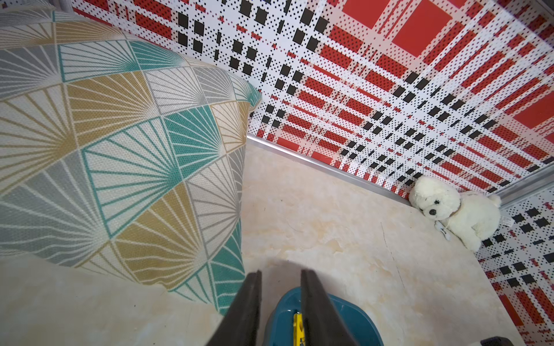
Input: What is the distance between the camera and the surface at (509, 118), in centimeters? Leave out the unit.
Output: 46.7
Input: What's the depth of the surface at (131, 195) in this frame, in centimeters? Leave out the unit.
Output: 16.9
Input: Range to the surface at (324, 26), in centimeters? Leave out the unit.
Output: 37.4
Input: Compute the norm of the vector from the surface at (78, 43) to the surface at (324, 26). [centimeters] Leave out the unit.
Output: 37.3
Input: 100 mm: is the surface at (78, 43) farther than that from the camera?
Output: Yes
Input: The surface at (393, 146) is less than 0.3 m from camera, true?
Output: No
